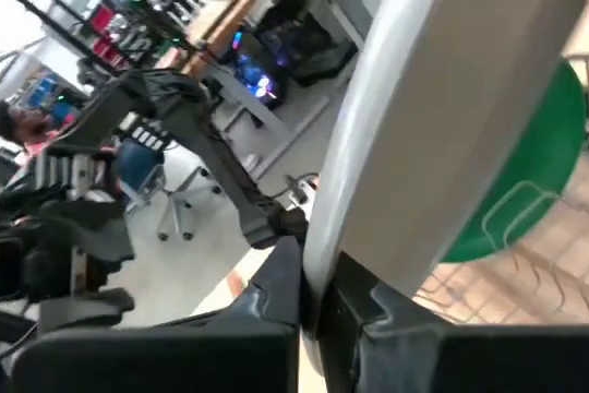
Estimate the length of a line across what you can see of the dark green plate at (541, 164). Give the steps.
True span: about 20.5 cm
Edge pixels: (484, 256), (582, 93)
Apparent span = sqrt((582 - 484)^2 + (256 - 93)^2) = 190 px
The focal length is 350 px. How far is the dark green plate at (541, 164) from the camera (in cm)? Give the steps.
Distance from the camera = focal length * true span / apparent span = 350 * 20.5 / 190 = 37.8 cm
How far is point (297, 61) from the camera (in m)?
2.44
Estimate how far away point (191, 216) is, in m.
2.86
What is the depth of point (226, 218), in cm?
248.0
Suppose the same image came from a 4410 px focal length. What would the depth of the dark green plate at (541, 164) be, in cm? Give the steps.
Distance from the camera = focal length * true span / apparent span = 4410 * 20.5 / 190 = 475.8 cm
